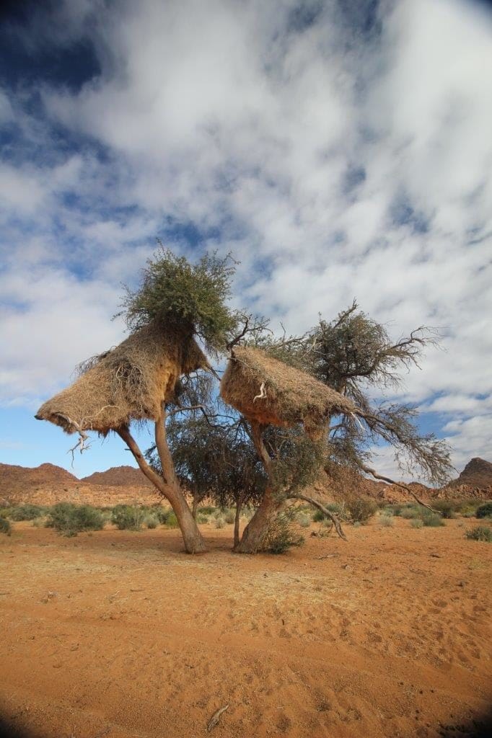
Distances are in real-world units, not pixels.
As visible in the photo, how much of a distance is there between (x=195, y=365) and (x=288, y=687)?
32.5ft

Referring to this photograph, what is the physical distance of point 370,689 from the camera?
4.04 metres

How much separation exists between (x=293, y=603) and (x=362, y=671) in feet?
7.35

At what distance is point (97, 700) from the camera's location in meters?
3.82

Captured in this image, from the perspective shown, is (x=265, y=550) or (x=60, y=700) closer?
(x=60, y=700)

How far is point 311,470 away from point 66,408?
6.91 m

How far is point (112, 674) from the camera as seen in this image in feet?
14.0

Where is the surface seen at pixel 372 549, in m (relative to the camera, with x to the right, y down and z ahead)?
(3.97, 5.66, 13.07)

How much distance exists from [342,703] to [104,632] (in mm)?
3116

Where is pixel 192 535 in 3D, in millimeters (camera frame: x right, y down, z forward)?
(-1499, 4723, 11797)

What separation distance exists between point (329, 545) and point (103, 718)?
11.7m

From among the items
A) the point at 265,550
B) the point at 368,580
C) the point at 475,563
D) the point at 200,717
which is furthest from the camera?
the point at 265,550

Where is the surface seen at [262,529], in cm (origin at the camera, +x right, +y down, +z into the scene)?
(49, 460, 1196)

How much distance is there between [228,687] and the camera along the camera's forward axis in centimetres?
406

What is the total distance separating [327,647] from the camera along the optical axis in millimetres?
4906

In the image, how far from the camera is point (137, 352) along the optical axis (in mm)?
11617

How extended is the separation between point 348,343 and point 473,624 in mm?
9868

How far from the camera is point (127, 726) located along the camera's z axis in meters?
3.48

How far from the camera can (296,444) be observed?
1291 cm

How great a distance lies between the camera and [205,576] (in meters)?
8.42

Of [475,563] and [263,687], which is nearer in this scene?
[263,687]

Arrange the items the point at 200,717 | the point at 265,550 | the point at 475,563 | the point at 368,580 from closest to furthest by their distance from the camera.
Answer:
the point at 200,717, the point at 368,580, the point at 475,563, the point at 265,550

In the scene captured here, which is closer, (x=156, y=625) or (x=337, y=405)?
(x=156, y=625)
